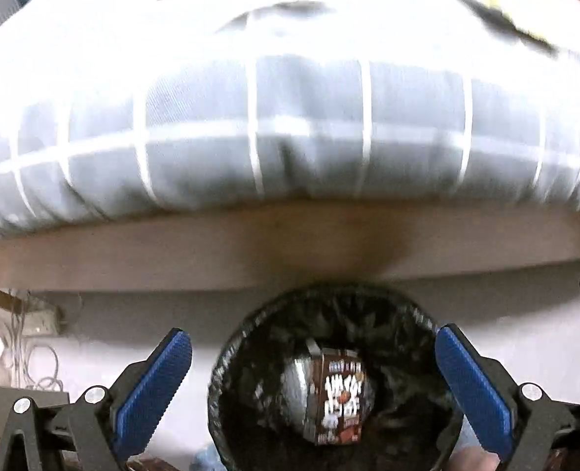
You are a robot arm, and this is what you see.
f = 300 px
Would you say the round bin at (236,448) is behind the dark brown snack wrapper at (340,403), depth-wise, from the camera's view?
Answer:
Nope
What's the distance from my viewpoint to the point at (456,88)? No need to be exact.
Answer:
It's 11 cm away.
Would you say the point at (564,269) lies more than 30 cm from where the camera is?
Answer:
Yep
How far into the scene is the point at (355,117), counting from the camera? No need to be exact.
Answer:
12 cm from the camera.
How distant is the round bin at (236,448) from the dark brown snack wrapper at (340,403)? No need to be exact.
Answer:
Around 22 cm.
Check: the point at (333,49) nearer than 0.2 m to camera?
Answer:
Yep
